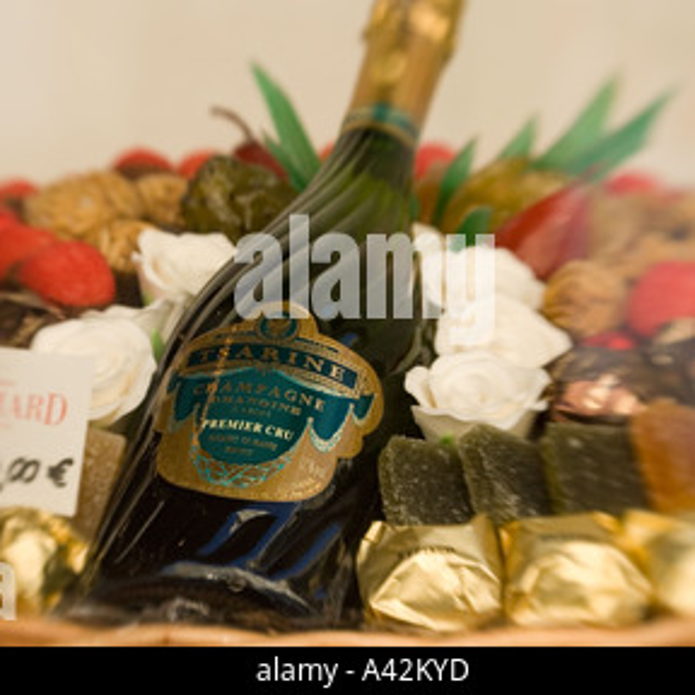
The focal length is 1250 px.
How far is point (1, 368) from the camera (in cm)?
50.1
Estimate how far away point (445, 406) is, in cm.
51.9
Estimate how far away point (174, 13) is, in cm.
56.4
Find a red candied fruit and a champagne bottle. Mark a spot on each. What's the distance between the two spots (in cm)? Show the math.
Red candied fruit: at (68, 276), depth ≈ 53.7 cm
Champagne bottle: at (288, 375), depth ≈ 50.5 cm
Gap in the image plane ≈ 10.5 cm
Depth gap = 53.7 − 50.5 = 3.2 cm
Straight-line distance = √(gap in the image plane² + depth gap²) = √(10.5² + 3.2²) = 11.0 cm
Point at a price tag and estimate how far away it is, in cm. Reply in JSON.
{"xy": [3, 428], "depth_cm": 48.7}
